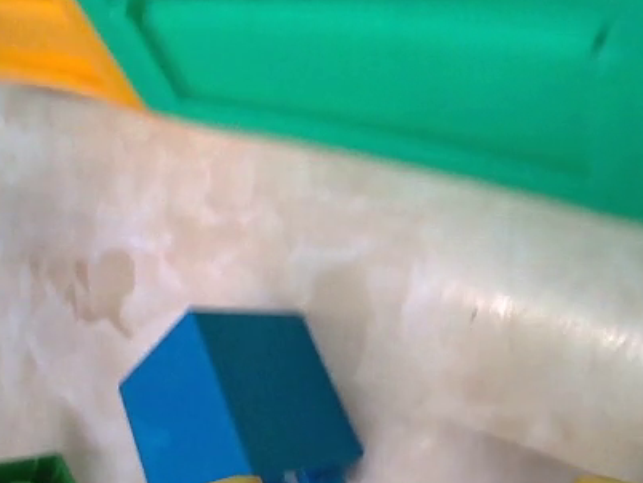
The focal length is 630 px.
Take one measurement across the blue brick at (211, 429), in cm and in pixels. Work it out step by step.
True span ≈ 4.4 cm
Opposite edges: (140, 460), (330, 379)
Apparent span = √((330 − 140)² + (460 − 379)²) = 207 px
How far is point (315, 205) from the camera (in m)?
0.155
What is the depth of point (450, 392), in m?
0.128
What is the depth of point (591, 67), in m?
0.071
